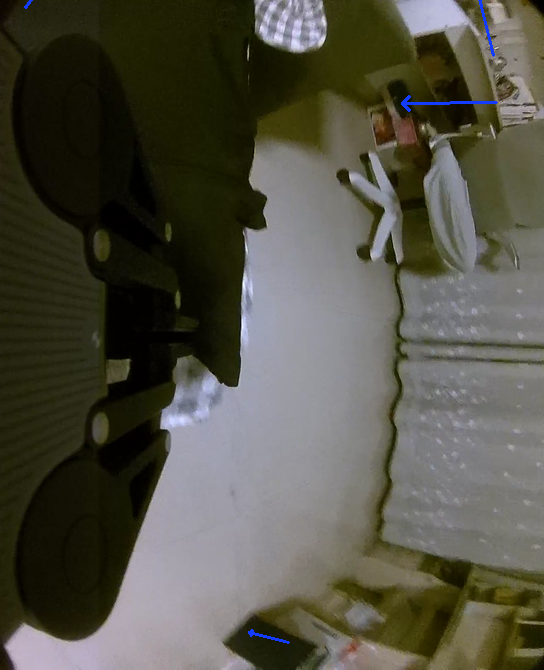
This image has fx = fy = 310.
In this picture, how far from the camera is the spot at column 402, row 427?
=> 1.474 m.
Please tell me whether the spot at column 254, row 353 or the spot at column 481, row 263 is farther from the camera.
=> The spot at column 481, row 263.
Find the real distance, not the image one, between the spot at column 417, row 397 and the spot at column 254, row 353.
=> 1.046 m.
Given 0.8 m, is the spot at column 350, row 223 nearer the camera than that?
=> No.
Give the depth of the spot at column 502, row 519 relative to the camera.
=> 1.038 m.
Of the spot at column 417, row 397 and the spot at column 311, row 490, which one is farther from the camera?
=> The spot at column 417, row 397.
